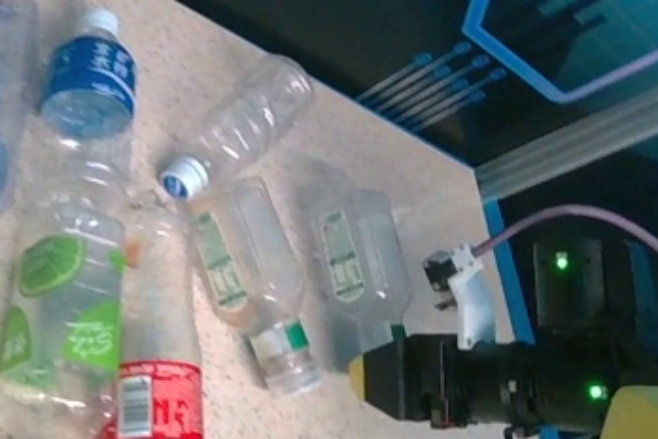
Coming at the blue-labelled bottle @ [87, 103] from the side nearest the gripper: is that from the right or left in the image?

Right.

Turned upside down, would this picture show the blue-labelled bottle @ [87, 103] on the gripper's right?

Yes.

